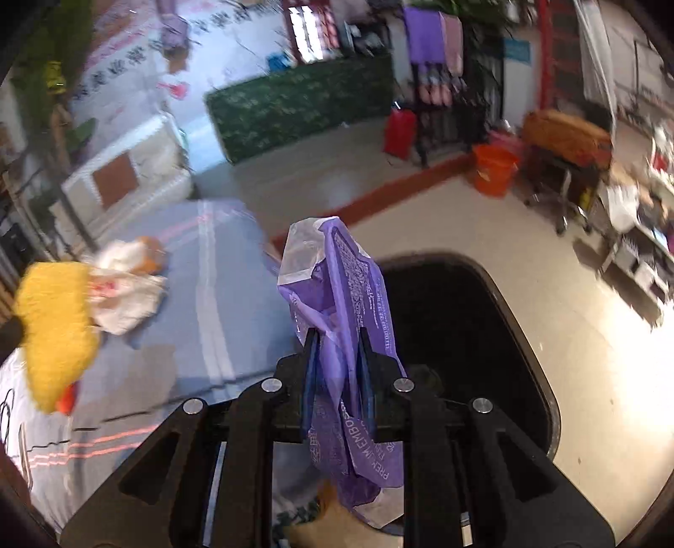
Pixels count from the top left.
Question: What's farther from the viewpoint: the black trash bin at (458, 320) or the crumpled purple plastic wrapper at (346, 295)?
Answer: black trash bin

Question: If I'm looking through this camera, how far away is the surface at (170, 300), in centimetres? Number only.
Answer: 27

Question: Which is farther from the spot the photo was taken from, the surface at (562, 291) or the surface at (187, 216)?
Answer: surface at (562, 291)

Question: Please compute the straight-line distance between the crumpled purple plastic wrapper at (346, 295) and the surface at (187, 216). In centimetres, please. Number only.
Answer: 44

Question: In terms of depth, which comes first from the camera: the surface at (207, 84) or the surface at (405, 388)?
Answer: surface at (405, 388)

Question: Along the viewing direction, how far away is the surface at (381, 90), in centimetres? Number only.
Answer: 221

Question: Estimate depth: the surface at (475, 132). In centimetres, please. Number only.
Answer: 154

